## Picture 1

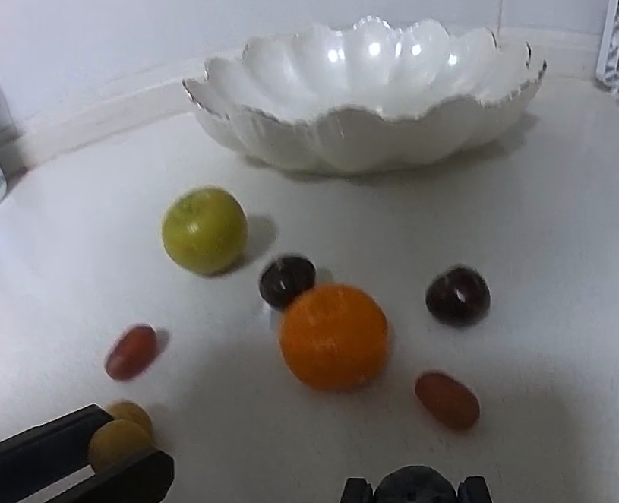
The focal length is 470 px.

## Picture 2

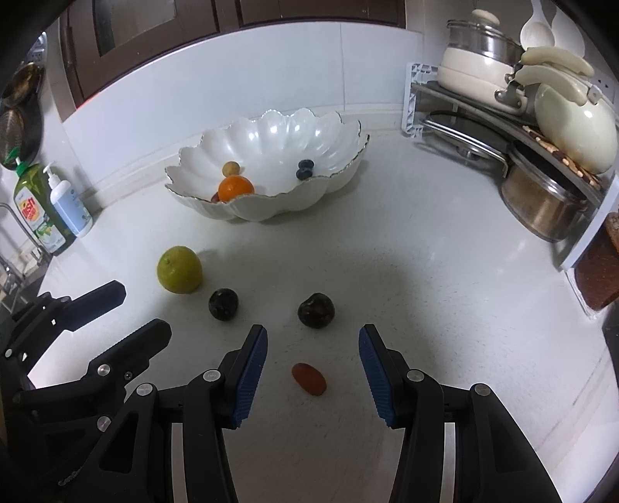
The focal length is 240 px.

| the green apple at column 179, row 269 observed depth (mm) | 200 |
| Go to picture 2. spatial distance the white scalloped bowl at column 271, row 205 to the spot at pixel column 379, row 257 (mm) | 120 |
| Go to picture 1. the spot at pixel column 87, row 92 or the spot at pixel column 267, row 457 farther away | spot at pixel column 87, row 92 |
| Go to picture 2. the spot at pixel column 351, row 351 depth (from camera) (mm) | 182 |
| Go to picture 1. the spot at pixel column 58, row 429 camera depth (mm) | 123 |
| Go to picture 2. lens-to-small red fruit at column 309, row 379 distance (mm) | 161 |
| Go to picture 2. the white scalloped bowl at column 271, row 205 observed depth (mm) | 224 |
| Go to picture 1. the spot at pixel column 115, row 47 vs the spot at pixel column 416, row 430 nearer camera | spot at pixel column 416, row 430 |
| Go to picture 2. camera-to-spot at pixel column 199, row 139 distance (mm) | 380 |
